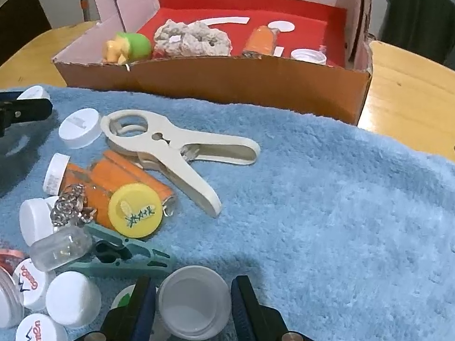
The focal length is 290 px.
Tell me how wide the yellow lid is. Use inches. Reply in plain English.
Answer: Maybe 1.2 inches.
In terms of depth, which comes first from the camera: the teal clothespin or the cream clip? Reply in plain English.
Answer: The teal clothespin is the nearer one.
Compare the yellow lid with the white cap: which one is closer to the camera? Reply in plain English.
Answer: Looks like the white cap.
